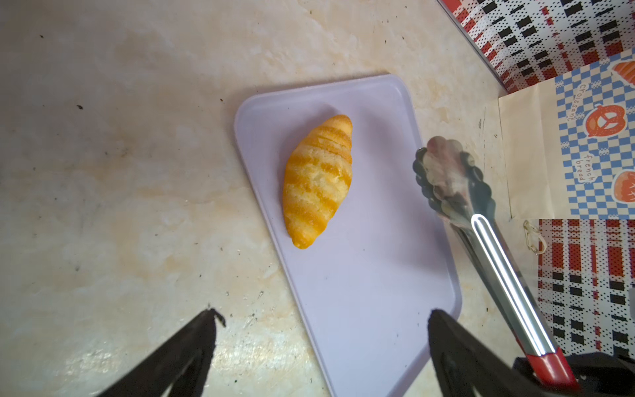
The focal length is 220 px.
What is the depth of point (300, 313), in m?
0.225
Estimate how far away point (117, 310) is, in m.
0.162
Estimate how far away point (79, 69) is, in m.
0.159
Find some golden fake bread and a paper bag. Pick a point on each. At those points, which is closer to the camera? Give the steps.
Golden fake bread: pixel (318, 172), depth ≈ 20.5 cm
Paper bag: pixel (567, 120), depth ≈ 44.2 cm
Compare the depths: 20.5 < 44.2
Closer to the camera: golden fake bread
